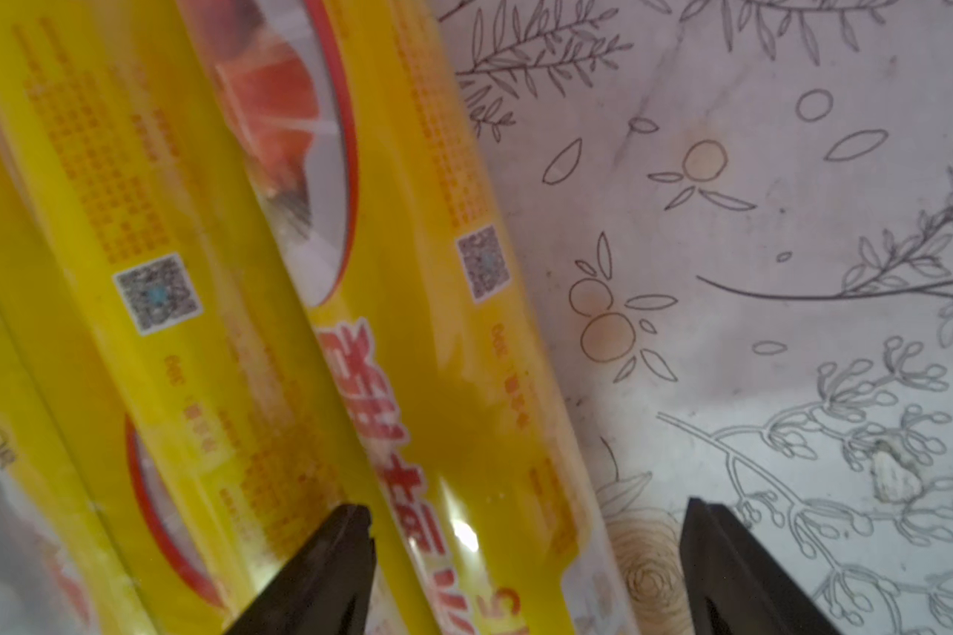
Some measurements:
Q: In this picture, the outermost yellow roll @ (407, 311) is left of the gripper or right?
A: I'd say left.
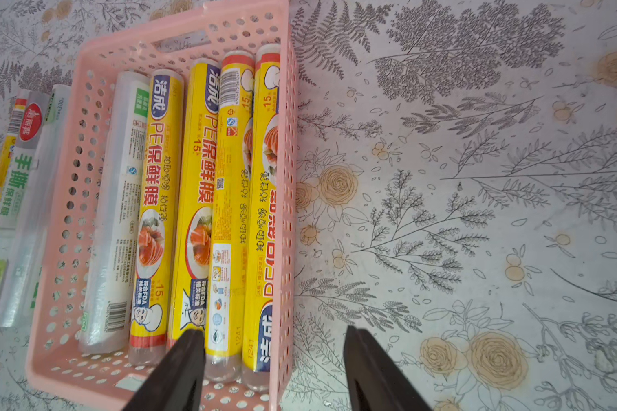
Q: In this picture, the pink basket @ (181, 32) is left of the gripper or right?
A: I'd say left.
